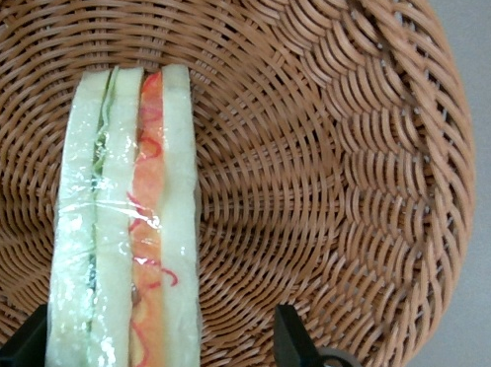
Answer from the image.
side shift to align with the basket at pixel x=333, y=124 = 3.0 inches right.
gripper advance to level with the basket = 1.3 inches.
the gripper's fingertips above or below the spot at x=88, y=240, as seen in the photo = Below.
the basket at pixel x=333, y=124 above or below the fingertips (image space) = Above.
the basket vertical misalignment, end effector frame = 3.1 inches up.
